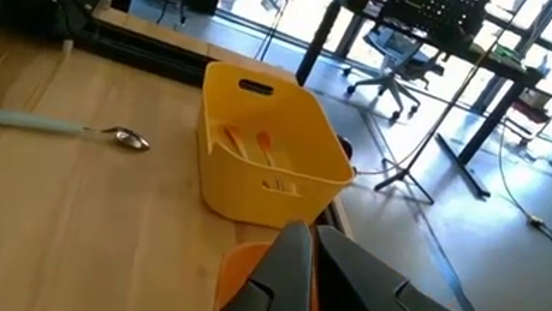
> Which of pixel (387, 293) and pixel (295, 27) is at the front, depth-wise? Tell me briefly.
It looks like pixel (387, 293) is nearer.
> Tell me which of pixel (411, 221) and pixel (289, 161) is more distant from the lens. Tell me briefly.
That would be pixel (411, 221).
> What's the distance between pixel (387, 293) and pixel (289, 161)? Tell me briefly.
51 centimeters
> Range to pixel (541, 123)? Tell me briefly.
Its depth is about 414 centimeters.
